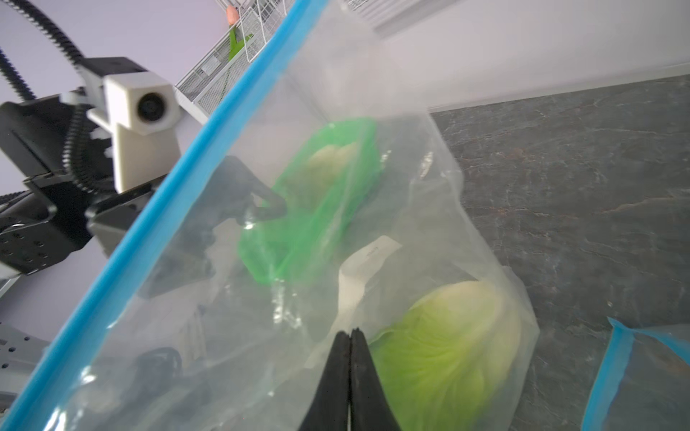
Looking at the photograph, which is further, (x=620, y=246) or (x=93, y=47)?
(x=93, y=47)

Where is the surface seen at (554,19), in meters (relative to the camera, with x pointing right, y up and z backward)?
(0.286, 0.245, -0.332)

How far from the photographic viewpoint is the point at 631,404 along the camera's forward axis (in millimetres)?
181

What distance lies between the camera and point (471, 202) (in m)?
0.357

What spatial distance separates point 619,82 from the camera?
0.320 m

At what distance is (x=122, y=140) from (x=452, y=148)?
44.5 cm

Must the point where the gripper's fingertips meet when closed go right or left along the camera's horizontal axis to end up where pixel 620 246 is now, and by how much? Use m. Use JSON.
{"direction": "right", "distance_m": 0.262}

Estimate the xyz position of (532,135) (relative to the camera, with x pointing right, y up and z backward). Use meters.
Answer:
(0.272, 0.100, -0.354)

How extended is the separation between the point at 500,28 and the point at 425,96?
0.191 m

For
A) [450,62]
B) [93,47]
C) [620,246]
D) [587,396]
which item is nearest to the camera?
[587,396]

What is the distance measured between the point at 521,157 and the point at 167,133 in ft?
1.362

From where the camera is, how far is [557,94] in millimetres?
366

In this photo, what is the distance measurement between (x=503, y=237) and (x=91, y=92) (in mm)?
389

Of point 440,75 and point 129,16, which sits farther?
point 129,16

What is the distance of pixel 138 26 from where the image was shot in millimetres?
586

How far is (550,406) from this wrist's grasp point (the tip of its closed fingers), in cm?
22.9

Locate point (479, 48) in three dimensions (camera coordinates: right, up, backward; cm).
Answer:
(22.9, 25.9, -41.8)

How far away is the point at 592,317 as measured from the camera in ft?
0.712

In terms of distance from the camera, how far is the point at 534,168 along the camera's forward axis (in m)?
0.325

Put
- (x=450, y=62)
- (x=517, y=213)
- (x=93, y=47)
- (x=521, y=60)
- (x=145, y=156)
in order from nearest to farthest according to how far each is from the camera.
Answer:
(x=145, y=156)
(x=517, y=213)
(x=521, y=60)
(x=450, y=62)
(x=93, y=47)

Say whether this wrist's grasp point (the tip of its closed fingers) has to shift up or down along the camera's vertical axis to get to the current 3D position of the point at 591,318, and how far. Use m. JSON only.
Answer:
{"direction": "down", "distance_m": 0.041}

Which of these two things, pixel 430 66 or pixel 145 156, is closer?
pixel 145 156

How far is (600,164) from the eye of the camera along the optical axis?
0.279 m

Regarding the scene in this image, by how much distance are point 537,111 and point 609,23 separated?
0.363 ft

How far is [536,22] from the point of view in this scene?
1.135 ft

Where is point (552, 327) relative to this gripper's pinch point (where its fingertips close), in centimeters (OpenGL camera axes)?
(19.5, -5.5, -13.5)
